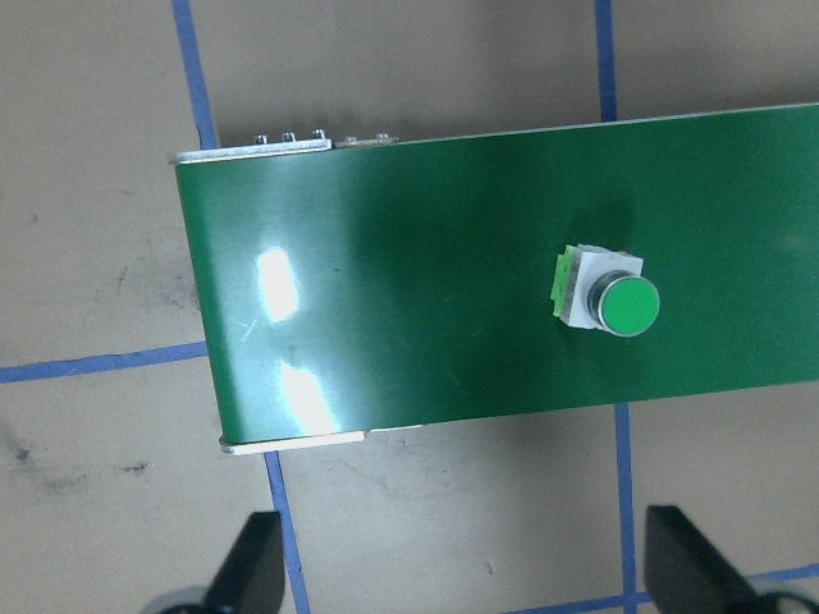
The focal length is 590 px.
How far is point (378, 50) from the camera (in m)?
0.349
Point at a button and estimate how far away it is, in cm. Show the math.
Pixel: (613, 301)
Opposite edges: (628, 275), (628, 337)
Span in the image = 337 − 275 = 62 px
Actual span ≈ 2.8 cm
Depth = focal length × actual span ÷ span in the image = 590 × 2.8 ÷ 62 = 26.6 cm
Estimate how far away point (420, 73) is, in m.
0.353
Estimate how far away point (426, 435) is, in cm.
40.6
